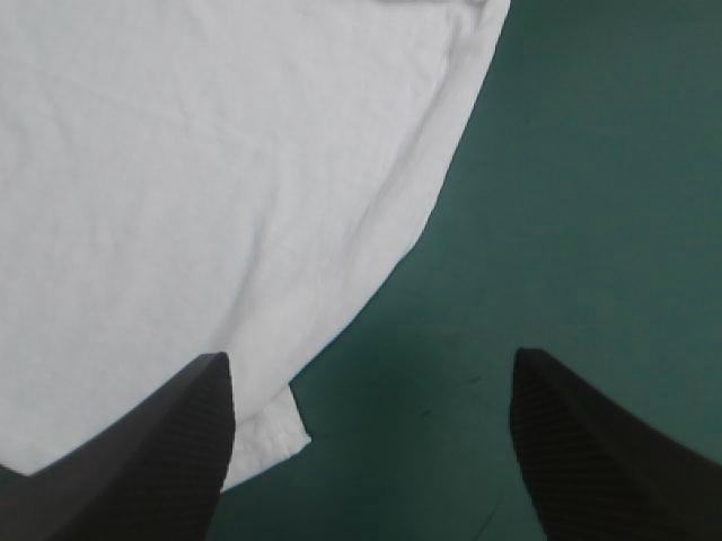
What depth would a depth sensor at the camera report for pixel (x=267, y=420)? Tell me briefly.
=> Around 306 millimetres.
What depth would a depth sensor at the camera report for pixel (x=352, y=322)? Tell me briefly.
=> Around 315 millimetres.
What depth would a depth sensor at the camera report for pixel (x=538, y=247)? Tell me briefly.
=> Around 321 millimetres.
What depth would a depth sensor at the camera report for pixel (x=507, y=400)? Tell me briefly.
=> Around 307 millimetres.
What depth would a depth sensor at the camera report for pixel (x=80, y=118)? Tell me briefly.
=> Around 333 millimetres.
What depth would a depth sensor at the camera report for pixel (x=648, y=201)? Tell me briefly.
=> Around 324 millimetres.
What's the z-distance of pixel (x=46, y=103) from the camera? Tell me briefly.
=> 335 millimetres from the camera.
